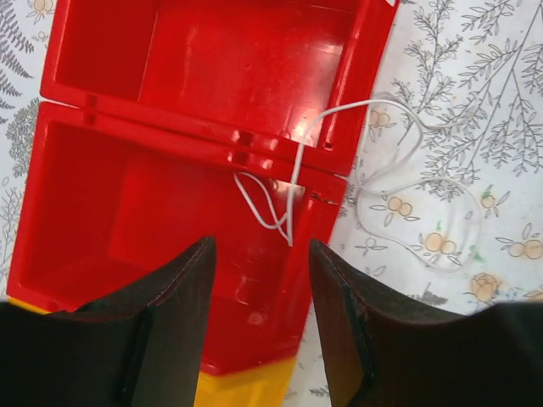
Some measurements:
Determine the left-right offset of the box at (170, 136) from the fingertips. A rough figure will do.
Left 48 mm

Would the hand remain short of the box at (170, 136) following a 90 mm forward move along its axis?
No

